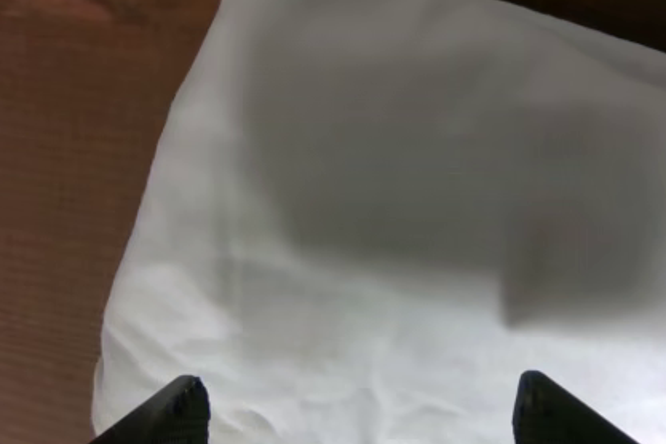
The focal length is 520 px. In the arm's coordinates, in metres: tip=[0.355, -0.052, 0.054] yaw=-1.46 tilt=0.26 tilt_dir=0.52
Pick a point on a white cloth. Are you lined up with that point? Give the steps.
White cloth: at (475, 197)
Where the gripper would land: (364, 301)
Offset right in the image ≈ 0.028 m
Offset up in the image ≈ 0.030 m
Image right, in the arm's axes = (cos(yaw), sin(yaw)) = (cos(-1.46), sin(-1.46)) = (0.111, -0.994)
Image up, in the arm's axes = (-sin(yaw), cos(yaw)) = (0.994, 0.111)
Move = offset right × image right + offset up × image up = 0.028 × (0.111, -0.994) + 0.030 × (0.994, 0.111) = (0.033, -0.025) m
Goal = tip + move = (0.355, -0.052) + (0.033, -0.025) = (0.388, -0.077) m
Distance to move = √(0.033² + (-0.025)²) = 0.041 m
Lined up (within 0.02 m)? 0.041 ≥ 0.02, so no
